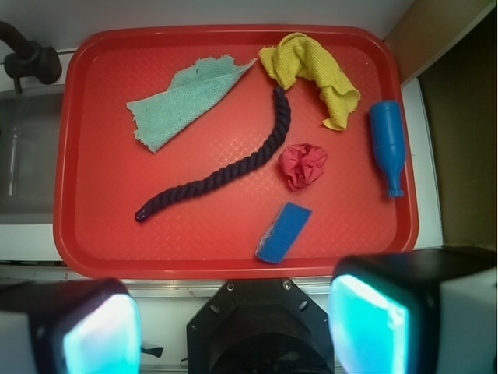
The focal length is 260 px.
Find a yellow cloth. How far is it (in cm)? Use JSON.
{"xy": [298, 56], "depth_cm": 28.8}
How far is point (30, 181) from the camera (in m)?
0.30
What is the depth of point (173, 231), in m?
0.29
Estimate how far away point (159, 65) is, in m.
0.31
